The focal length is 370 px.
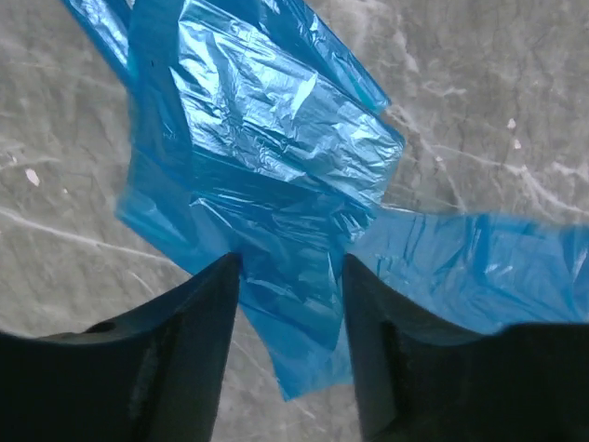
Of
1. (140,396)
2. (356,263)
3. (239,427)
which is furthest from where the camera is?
(239,427)

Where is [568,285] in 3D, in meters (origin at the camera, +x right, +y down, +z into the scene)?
(0.153, 0.036, 0.200)

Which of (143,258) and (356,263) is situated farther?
(143,258)

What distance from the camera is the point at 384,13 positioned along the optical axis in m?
0.149

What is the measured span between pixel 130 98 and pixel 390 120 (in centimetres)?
11.6

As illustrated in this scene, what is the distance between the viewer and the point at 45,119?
0.166 meters

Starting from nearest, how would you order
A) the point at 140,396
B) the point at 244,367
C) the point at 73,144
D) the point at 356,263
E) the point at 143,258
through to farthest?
the point at 140,396 < the point at 356,263 < the point at 73,144 < the point at 143,258 < the point at 244,367

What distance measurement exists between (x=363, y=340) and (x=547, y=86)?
5.76 inches

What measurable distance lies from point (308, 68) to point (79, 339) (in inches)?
4.44

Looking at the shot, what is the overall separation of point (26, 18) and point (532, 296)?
0.280 meters

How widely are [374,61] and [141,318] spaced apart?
13.5cm

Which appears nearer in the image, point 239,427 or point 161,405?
point 161,405

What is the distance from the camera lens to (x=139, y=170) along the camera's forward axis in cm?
14.3

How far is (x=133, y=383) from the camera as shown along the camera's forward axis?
0.199 feet

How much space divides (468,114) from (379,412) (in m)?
0.139

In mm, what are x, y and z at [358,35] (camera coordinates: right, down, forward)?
(27, -78, 152)

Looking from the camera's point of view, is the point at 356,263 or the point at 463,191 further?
the point at 463,191

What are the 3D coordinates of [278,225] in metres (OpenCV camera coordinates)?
(-0.006, 0.002, 0.142)

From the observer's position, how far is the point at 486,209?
18.3cm

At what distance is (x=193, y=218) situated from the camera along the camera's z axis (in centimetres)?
14.2

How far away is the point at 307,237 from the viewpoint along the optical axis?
14.5cm

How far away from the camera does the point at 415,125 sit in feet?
0.546

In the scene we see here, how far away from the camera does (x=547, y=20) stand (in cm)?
14.9
